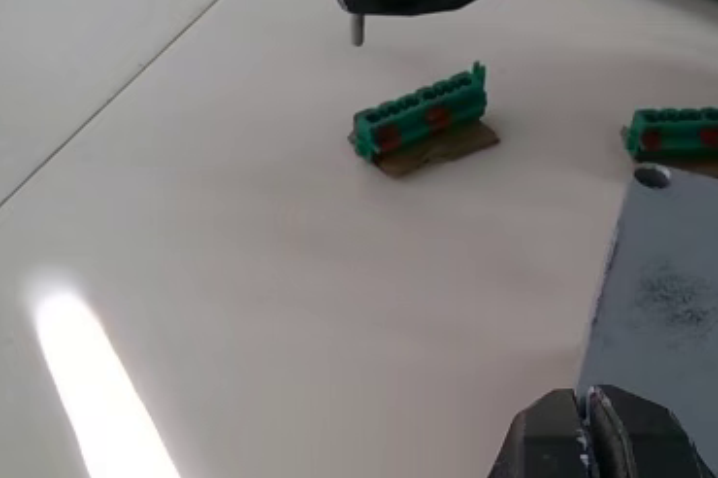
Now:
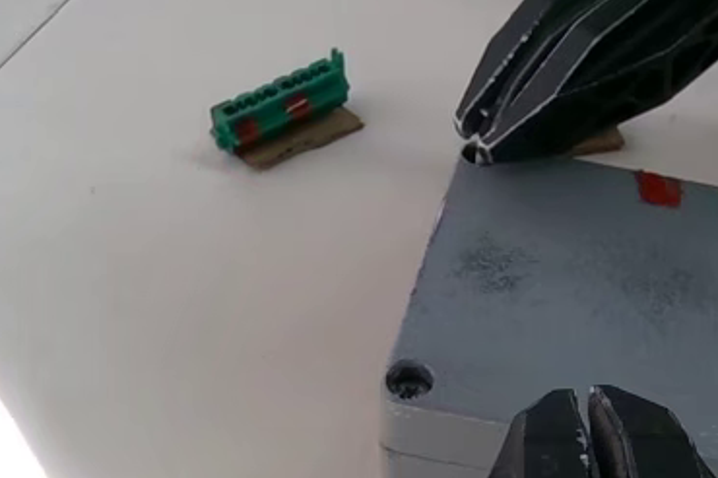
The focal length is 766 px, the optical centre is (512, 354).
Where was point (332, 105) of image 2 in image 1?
[470, 118]
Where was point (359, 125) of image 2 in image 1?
[496, 140]
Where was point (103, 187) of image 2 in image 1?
[243, 188]
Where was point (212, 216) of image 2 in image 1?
[349, 224]
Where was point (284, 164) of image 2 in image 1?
[421, 174]
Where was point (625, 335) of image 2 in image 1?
out of view
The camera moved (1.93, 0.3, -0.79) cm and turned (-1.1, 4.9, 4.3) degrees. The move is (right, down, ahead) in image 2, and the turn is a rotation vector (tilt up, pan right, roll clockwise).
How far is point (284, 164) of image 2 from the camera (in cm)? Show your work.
Match in image 1: (421, 174)
Lens distortion: small
With the camera's turn undone = (421, 174) rotated by (1.1, -4.9, -4.3) degrees = (339, 166)
Shift in x = 339 - 284 = 55 px
Pixels from centre = 339 - 512 = -173 px
Depth = (focal length * move right - pixels from centre * move ahead) / shift = (766 * 1.93 - (-173) * (-0.79)) / 55 = (1478.38 - 136.67) / 55 = 1341.71 / 55 = 24.4 cm
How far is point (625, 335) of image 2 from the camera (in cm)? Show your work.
Match in image 1: out of view, so can't triangulate
Estimated depth: about 13.4 cm
